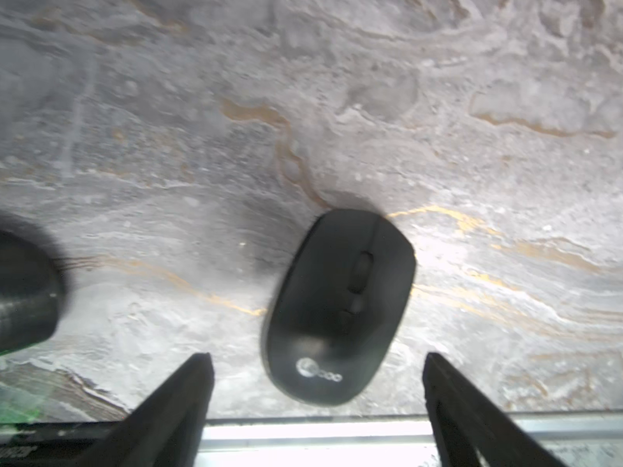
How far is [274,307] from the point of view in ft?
0.391

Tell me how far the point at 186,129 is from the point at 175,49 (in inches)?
1.21

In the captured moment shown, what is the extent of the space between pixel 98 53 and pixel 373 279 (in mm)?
150

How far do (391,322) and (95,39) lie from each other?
0.173m

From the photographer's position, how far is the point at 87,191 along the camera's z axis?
131 millimetres

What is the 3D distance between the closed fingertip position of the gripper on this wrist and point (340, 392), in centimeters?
3.7

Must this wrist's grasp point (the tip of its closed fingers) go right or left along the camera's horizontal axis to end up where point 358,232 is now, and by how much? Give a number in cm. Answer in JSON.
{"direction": "right", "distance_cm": 1.7}

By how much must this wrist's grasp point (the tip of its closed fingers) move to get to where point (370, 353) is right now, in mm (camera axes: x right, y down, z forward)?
(24, 4, 22)

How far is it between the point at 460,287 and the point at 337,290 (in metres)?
0.073

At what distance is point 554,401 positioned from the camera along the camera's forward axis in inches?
6.21

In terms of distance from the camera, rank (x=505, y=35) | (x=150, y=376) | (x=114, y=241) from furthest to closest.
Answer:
(x=150, y=376) > (x=114, y=241) > (x=505, y=35)

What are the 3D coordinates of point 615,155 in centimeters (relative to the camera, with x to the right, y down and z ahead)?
(14.2, -3.4, 11.6)

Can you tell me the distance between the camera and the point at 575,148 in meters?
0.116

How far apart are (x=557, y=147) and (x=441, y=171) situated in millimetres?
54

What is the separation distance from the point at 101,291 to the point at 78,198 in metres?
0.047

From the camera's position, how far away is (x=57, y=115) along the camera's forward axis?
12.1 cm

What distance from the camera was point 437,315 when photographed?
144 mm

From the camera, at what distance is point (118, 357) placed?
0.158m

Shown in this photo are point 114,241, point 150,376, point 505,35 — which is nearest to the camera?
point 505,35

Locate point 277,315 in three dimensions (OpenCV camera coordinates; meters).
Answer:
(-0.015, 0.034, 0.118)

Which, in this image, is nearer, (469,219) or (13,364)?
(469,219)

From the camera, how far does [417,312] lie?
14.4cm

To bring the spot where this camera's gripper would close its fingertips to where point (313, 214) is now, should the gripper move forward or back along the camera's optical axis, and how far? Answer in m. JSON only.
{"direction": "forward", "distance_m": 0.033}

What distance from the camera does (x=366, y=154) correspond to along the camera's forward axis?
121 millimetres

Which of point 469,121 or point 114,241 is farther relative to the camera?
point 114,241

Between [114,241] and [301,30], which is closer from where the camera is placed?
[301,30]

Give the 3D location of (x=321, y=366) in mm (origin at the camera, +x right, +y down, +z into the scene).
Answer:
(5, 55, 119)
